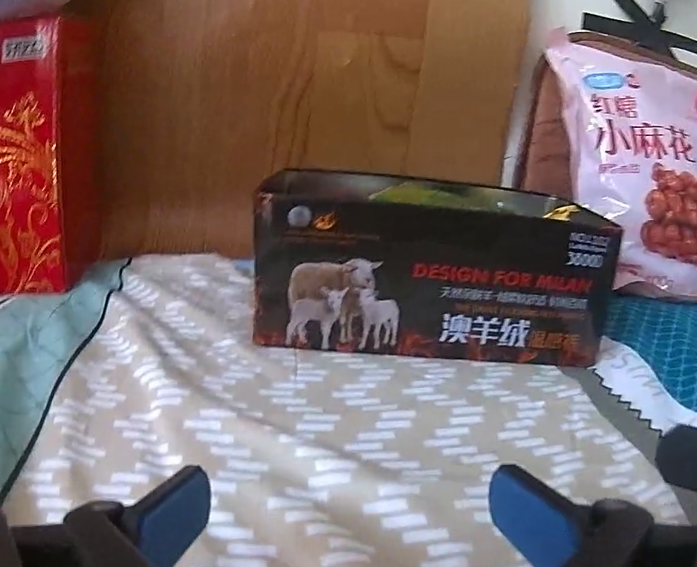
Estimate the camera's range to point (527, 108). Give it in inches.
Roughly 18.6 inches from the viewpoint.

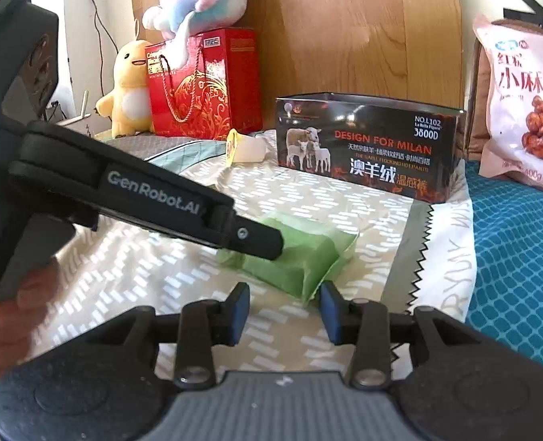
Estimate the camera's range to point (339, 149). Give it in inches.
Roughly 11.6 inches from the viewpoint.

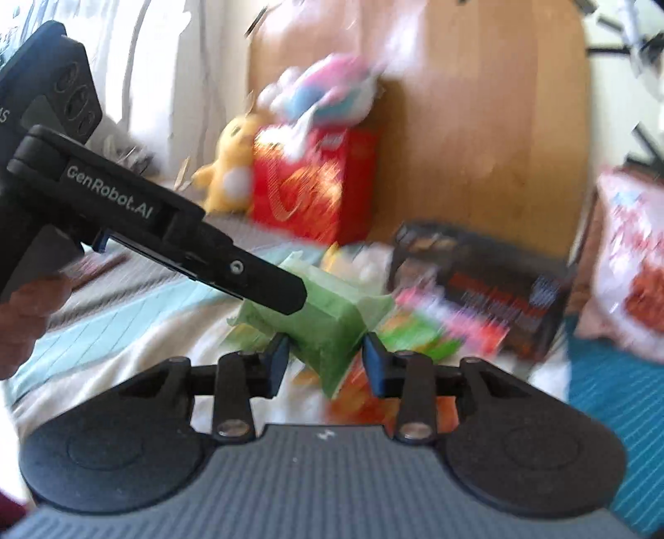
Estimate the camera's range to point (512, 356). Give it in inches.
Roughly 9.8 inches from the viewpoint.

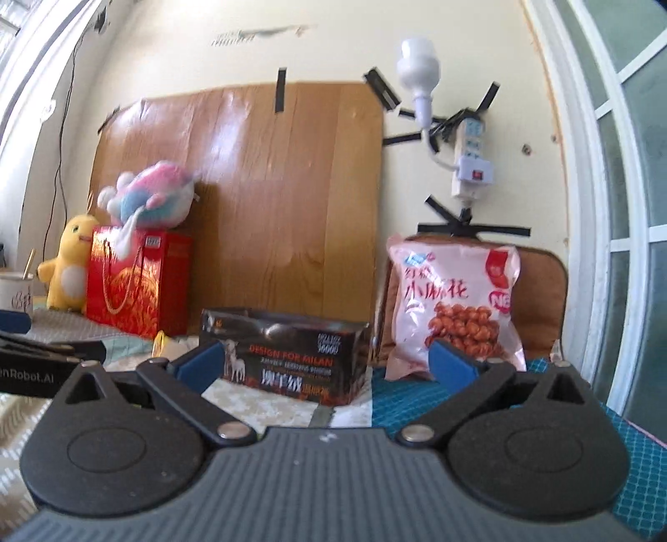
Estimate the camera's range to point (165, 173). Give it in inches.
Roughly 19.0 inches from the viewpoint.

